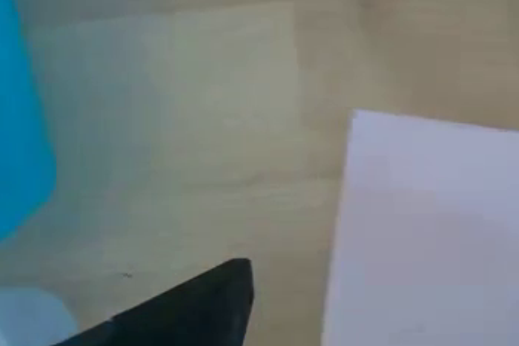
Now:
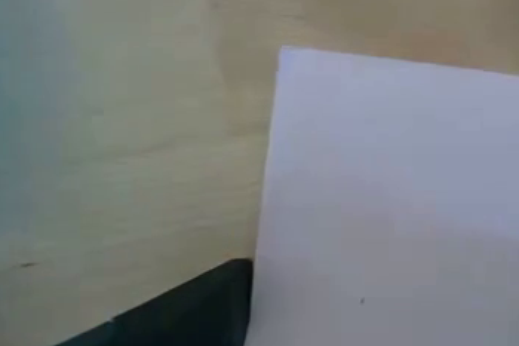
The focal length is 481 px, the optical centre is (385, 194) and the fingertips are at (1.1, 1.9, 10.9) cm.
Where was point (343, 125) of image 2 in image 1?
[406, 178]
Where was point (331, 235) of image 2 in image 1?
[393, 270]
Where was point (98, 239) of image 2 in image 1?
[189, 257]
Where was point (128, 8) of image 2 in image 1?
[227, 63]
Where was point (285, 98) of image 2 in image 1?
[357, 152]
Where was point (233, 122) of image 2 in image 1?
[310, 164]
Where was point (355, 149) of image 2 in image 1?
[415, 198]
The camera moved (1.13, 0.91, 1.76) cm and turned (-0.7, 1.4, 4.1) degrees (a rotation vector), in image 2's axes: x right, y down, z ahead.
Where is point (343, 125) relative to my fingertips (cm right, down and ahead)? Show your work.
Same point in image 1: (406, 178)
Lens distortion: small
Without the rotation = (406, 178) rotated by (0.7, -1.4, -4.1) degrees = (393, 171)
Shift in x = 393 - 343 = 50 px
Pixels from centre = 393 - 385 = 8 px
Depth = (focal length * move right - pixels from centre * move ahead) / shift = (481 * 1.13 - 8 * 1.76) / 50 = (543.53 - 14.08) / 50 = 529.45 / 50 = 10.6 cm
Right of the camera = (x - centre x) * depth / focal length = (343 - 385) * 10.6 / 481 = -0.9 cm
Down from the camera = (y - centre y) * depth / focal length = (125 - 194) * 10.6 / 481 = -1.5 cm
Offset = (right, down, depth) - fingertips = (-0.9, -1.5, 10.6) - (1.1, 1.9, 10.9) = (-2.0, -3.4, -0.3) cm
Between the fingers? no
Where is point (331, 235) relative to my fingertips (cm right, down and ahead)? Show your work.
Same point in image 1: (393, 270)
Lens distortion: small
Without the rotation = (393, 270) rotated by (0.7, -1.4, -4.1) degrees = (386, 264)
Shift in x = 386 - 331 = 55 px
Pixels from centre = 386 - 385 = 1 px
Depth = (focal length * move right - pixels from centre * move ahead) / shift = (481 * 1.13 - 1 * 1.76) / 55 = (543.53 - 1.76) / 55 = 541.77 / 55 = 9.9 cm
Right of the camera = (x - centre x) * depth / focal length = (331 - 385) * 9.9 / 481 = -1.1 cm
Down from the camera = (y - centre y) * depth / focal length = (235 - 194) * 9.9 / 481 = 0.8 cm
Offset = (right, down, depth) - fingertips = (-1.1, 0.8, 9.9) - (1.1, 1.9, 10.9) = (-2.2, -1.1, -1.0) cm
Between the fingers? maybe
